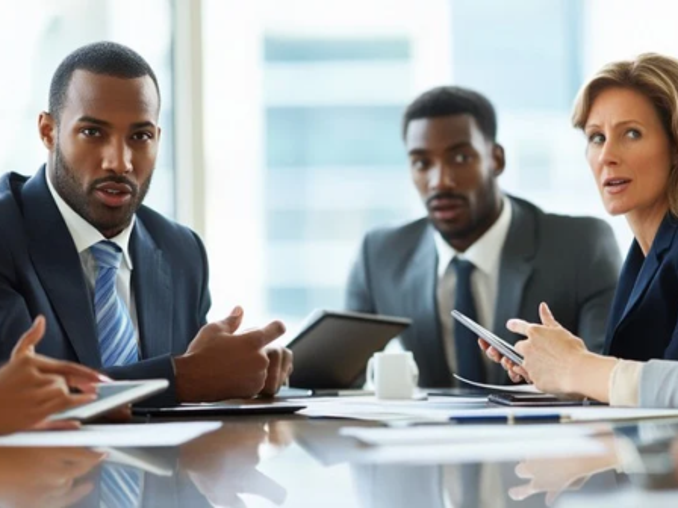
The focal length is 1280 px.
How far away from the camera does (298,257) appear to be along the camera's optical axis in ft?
23.9

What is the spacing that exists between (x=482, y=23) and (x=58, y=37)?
298 centimetres

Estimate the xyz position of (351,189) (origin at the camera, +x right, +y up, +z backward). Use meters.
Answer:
(0.08, 0.41, -8.26)

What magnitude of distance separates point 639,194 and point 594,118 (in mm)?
241

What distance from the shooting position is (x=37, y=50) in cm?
452

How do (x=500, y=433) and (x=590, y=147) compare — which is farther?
(x=590, y=147)

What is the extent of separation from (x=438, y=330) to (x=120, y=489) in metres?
3.27

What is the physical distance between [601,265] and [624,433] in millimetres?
2834

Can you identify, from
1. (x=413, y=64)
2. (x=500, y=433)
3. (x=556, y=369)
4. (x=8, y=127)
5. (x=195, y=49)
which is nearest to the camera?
(x=500, y=433)

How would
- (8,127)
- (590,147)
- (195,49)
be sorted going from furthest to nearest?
1. (195,49)
2. (8,127)
3. (590,147)

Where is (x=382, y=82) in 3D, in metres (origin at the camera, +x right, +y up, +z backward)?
(0.27, 1.09, -8.18)

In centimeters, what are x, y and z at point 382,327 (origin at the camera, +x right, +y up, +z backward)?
(12, -20, -344)

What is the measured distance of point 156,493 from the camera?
4.36 ft

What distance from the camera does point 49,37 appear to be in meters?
4.64

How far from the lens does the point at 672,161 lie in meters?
3.01

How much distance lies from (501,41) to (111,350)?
4621mm

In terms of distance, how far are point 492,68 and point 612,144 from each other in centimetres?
400

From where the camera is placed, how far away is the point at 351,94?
8664 millimetres

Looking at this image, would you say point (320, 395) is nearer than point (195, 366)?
No

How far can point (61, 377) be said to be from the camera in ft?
5.96

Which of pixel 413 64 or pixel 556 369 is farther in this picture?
pixel 413 64

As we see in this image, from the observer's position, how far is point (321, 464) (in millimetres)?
1568

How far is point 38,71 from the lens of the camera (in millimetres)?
4497
